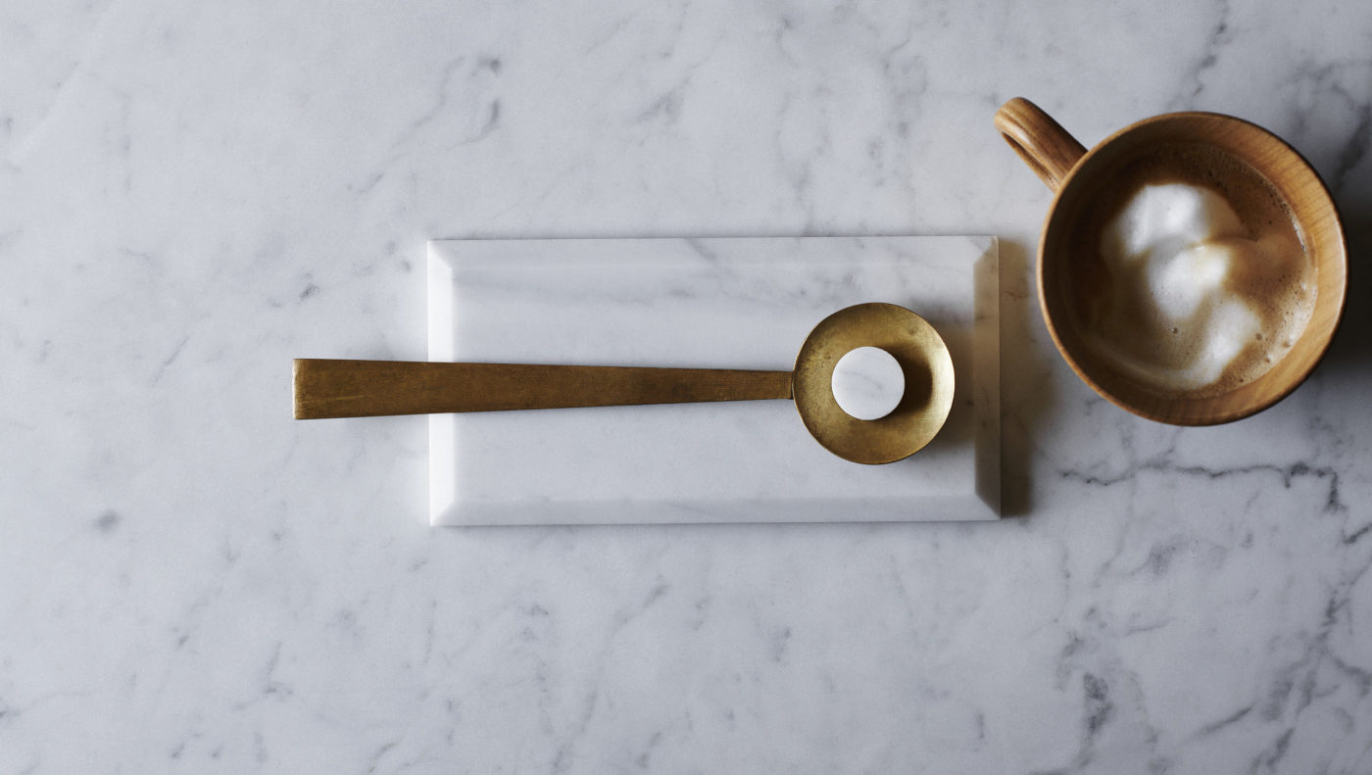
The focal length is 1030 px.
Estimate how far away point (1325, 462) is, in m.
0.29
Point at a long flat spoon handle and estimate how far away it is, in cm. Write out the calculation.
Position in the image: (510, 387)
Edge pixels: (295, 387), (789, 383)
Span in pixels = sqrt((789 - 295)**2 + (387 - 383)**2) = 494 px
True span ~ 13.2 cm
Distance from the camera = focal length * true span / span in pixels = 1030 * 13.2 / 494 = 27.5 cm
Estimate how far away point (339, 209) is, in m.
0.29
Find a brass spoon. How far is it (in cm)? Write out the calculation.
Position in the image: (662, 386)
Edge pixels: (295, 391), (949, 380)
Span in pixels = sqrt((949 - 295)**2 + (391 - 380)**2) = 654 px
True span ~ 17.5 cm
Distance from the camera = focal length * true span / span in pixels = 1030 * 17.5 / 654 = 27.6 cm
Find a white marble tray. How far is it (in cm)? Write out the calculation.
Position in the image: (700, 332)
Edge pixels: (432, 357), (997, 373)
Span in pixels = sqrt((997 - 432)**2 + (373 - 357)**2) = 565 px
True span ~ 15.5 cm
Distance from the camera = focal length * true span / span in pixels = 1030 * 15.5 / 565 = 28.3 cm
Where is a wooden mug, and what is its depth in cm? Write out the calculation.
Position in the image: (1077, 254)
Edge pixels: (995, 120), (1321, 356)
Span in pixels = sqrt((1321 - 995)**2 + (356 - 120)**2) = 402 px
True span ~ 10.0 cm
Distance from the camera = focal length * true span / span in pixels = 1030 * 10.0 / 402 = 25.6 cm
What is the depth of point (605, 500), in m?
0.28
